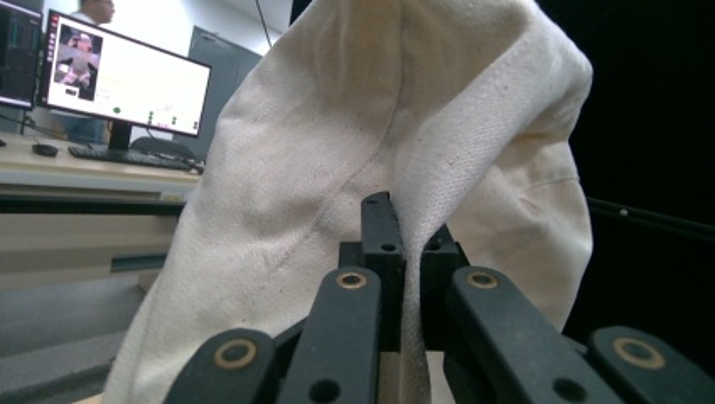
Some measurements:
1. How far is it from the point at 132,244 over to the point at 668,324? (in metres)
Approx. 1.75 metres.
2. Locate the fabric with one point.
338,127
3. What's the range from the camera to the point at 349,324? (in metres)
Approx. 0.06 metres.
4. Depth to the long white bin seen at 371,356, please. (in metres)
I can't find the long white bin in this picture.
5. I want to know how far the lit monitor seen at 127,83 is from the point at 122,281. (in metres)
Approx. 1.12 metres.
